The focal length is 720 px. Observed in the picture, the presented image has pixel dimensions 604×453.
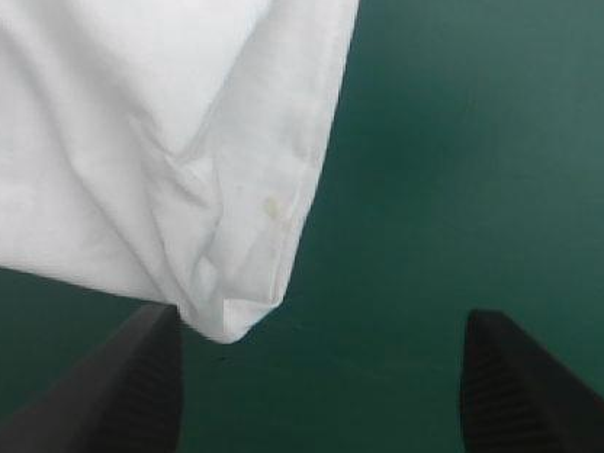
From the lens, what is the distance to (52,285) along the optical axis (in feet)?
0.68

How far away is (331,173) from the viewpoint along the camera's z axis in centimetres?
19.4

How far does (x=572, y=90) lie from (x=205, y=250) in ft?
0.34

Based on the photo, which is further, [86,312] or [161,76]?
[86,312]

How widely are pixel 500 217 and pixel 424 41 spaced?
53 mm

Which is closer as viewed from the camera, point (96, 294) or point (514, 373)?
point (514, 373)

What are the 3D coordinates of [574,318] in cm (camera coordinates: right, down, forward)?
(7.7, 2.6, 20.5)

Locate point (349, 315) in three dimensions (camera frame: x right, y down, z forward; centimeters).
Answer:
(1.4, 2.5, 20.7)

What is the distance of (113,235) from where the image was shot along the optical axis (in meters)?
0.20

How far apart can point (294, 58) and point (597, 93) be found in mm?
80

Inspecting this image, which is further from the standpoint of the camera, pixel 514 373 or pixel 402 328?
pixel 402 328

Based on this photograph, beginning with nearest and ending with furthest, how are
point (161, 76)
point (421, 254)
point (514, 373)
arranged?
point (514, 373) < point (161, 76) < point (421, 254)

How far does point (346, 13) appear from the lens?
6.99 inches

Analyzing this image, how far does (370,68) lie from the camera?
0.18 metres

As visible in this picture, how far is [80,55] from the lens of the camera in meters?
0.18

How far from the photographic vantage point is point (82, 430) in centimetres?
8.3

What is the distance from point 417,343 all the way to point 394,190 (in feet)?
0.15

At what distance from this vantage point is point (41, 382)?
217 mm

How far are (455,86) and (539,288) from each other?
6.2cm

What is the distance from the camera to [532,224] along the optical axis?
0.646ft

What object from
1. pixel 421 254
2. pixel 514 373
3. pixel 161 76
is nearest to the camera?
pixel 514 373

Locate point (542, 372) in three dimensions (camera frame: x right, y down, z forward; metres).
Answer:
(0.032, 0.019, 0.097)

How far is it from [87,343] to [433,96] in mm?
121
